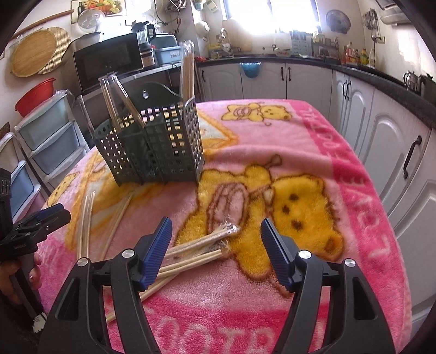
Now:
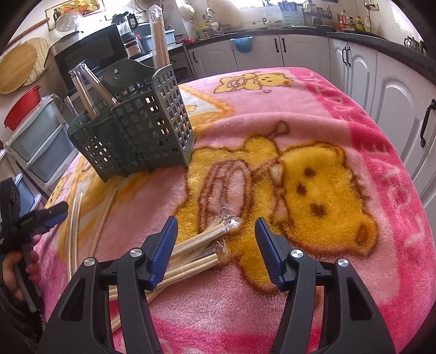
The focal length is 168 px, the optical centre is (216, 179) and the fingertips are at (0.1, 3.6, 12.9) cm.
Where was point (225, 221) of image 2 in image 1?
[228, 227]
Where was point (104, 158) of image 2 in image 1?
[122, 165]
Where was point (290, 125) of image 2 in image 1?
[283, 159]
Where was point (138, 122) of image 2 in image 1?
[164, 142]
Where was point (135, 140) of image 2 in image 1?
[157, 156]
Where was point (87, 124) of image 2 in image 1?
[114, 134]
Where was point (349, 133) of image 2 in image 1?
[331, 168]
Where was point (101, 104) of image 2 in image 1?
[125, 116]
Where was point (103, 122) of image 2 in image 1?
[132, 135]
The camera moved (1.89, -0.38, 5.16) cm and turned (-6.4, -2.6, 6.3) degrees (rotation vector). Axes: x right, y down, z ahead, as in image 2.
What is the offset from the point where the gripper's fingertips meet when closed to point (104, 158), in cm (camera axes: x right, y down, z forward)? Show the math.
In image 1: (122, 165)
Lens distortion: too large to triangulate
Depth ≈ 21.3 cm
Right of the camera ≈ -17.0 cm
Down from the camera ≈ -3.2 cm
Offset = (right, down, depth) − fingertips = (-17.0, -3.2, 21.3) − (0.1, 3.6, 12.9) = (-17.1, -6.8, 8.4) cm
If I closed now, would that point be between the fingertips? no
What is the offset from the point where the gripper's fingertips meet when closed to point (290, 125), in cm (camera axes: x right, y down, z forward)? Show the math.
In image 1: (283, 159)
Lens distortion: too large to triangulate
Depth ≈ 20.2 cm
Right of the camera ≈ 10.0 cm
Down from the camera ≈ -7.2 cm
Offset = (right, down, depth) − fingertips = (10.0, -7.2, 20.2) − (0.1, 3.6, 12.9) = (9.9, -10.8, 7.3) cm
If I closed now, would that point be between the fingertips? no
